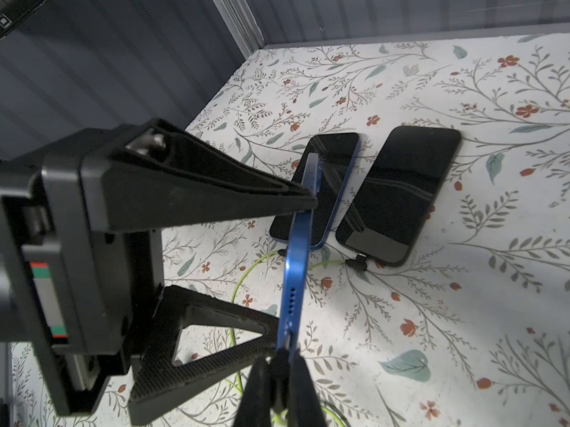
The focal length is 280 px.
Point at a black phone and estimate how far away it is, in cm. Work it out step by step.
Location: (386, 213)
Endpoints: (366, 255), (430, 127)
Size in pixels = sqrt((430 - 366)^2 + (255 - 127)^2) = 143 px
True size: about 14.8 cm
Depth = focal length * true size / size in pixels = 280 * 14.8 / 143 = 29.0 cm
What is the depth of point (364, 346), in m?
0.222
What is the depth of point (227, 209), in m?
0.096
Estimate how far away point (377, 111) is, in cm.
35.6
